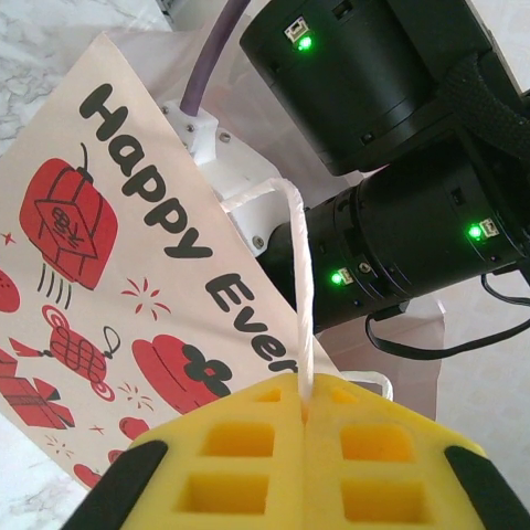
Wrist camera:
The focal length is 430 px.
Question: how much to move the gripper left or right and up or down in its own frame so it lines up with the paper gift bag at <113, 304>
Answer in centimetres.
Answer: Left 8.6 cm; down 3.7 cm.

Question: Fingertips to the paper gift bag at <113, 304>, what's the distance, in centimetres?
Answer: 12.8 cm.

